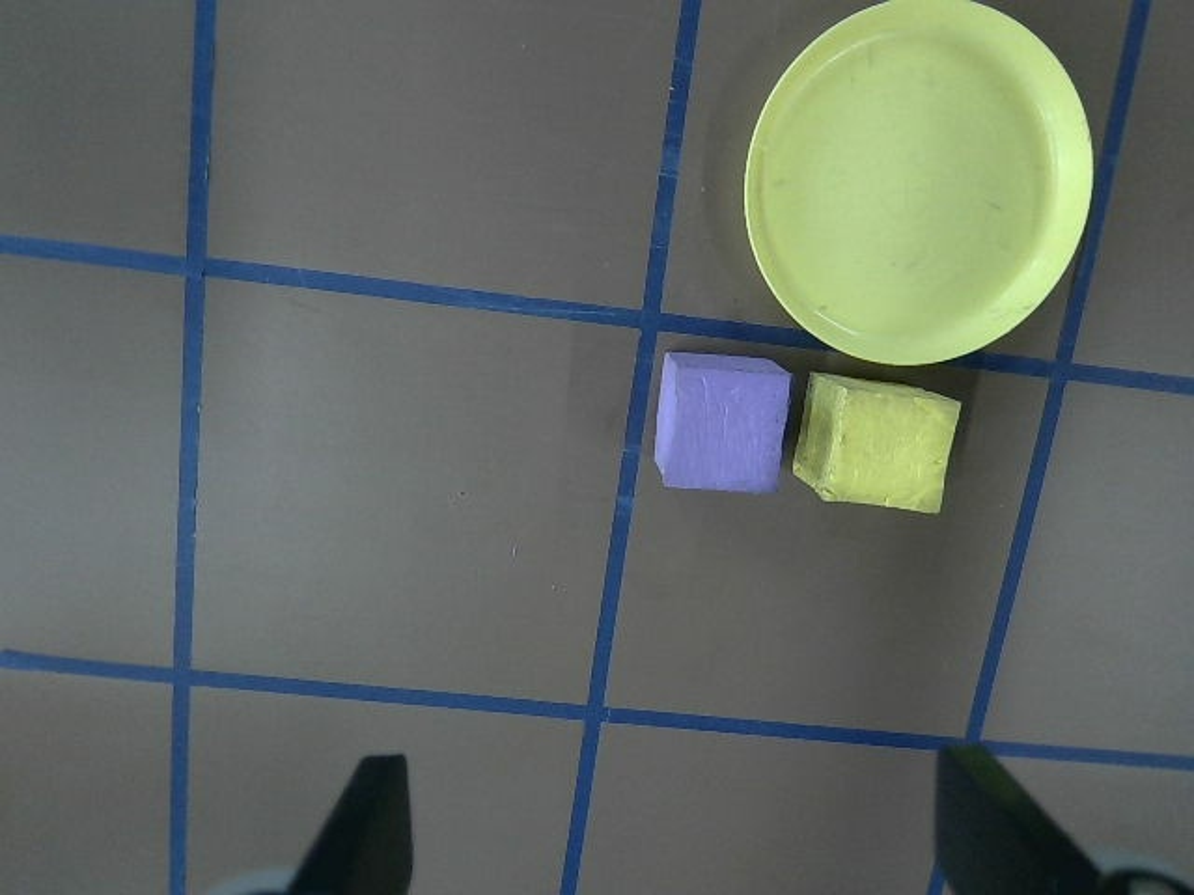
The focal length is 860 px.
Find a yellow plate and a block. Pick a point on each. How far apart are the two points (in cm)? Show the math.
Yellow plate: pixel (918, 163), depth ≈ 46.0 cm
Block: pixel (877, 439), depth ≈ 43.6 cm
Gap across the image ≈ 15.1 cm
Depth gap = 46.0 − 43.6 = 2.4 cm
Distance = √(gap across the image² + depth gap²) = √(15.1² + 2.4²) = 15.3 cm
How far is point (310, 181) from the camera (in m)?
0.451
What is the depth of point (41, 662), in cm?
50.4
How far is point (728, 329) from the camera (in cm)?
47.9
